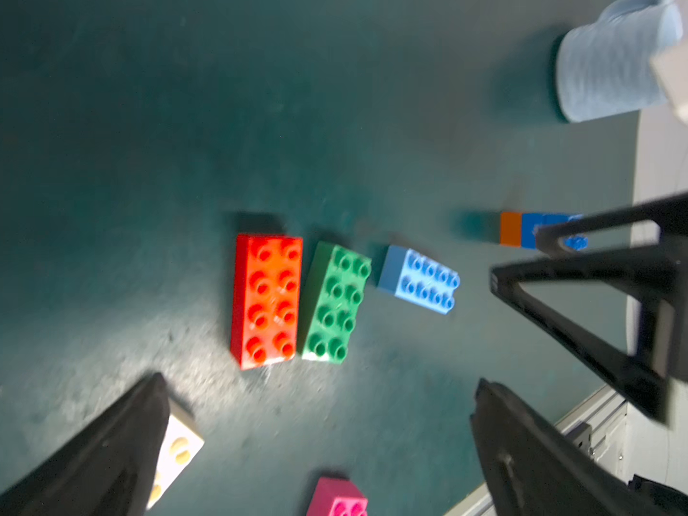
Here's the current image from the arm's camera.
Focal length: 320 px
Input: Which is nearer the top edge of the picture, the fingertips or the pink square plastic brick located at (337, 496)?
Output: the fingertips
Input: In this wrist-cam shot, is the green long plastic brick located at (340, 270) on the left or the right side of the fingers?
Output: right
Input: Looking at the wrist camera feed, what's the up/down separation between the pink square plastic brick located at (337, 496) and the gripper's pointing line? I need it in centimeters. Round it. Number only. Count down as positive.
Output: 15
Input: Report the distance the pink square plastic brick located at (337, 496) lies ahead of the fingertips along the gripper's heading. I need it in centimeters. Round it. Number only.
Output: 5
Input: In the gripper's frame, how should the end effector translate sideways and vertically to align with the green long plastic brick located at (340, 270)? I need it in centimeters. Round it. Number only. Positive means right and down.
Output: (1, 2)
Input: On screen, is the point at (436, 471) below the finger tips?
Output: yes
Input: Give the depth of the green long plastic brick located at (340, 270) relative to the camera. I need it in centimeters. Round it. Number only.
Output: 19
